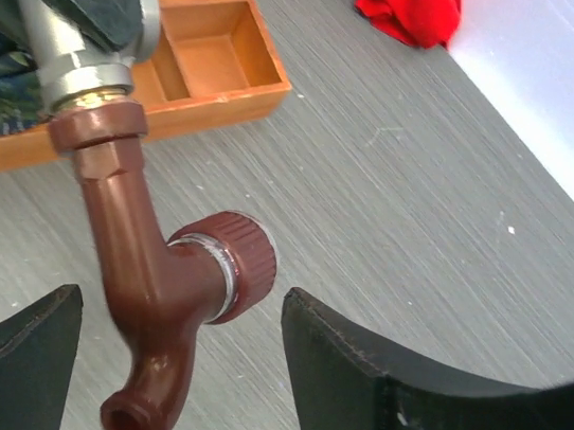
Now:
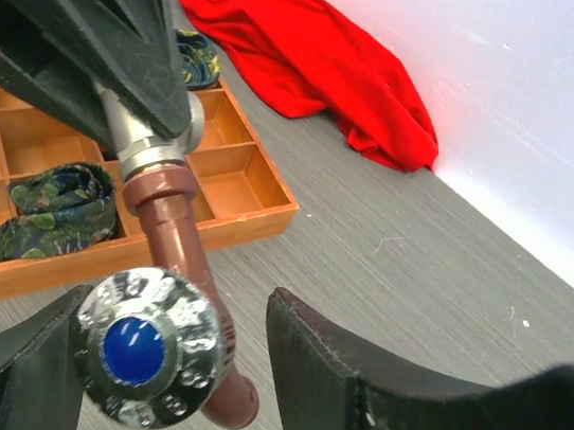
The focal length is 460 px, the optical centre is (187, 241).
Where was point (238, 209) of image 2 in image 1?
[219, 85]
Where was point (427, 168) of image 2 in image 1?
[442, 45]
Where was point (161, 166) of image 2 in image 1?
moved
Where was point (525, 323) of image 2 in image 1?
[511, 230]
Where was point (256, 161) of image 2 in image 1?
[246, 24]
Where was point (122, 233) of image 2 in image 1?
hidden
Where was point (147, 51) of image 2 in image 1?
moved
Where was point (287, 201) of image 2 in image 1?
[278, 79]
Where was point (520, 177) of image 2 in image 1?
[546, 64]
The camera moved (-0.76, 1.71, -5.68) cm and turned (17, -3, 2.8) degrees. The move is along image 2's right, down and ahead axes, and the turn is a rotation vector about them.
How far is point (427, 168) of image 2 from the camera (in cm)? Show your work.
Match in image 1: (442, 45)
Lens distortion: small
With the camera's turn undone = (442, 45) rotated by (-17, 3, -2.8) degrees = (446, 177)
Shift in x = 446 - 427 = 19 px
Pixels from centre = 446 - 187 = 259 px
Depth = (focal length * move right - pixels from centre * move ahead) / shift = (460 * (-0.76) - 259 * (-5.68)) / 19 = (-349.6 - (-1471.12)) / 19 = 1121.52 / 19 = 59.0 cm
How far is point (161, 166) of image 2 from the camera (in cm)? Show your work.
Match in image 1: it moved, so can't triangulate
Estimated depth: about 16.2 cm
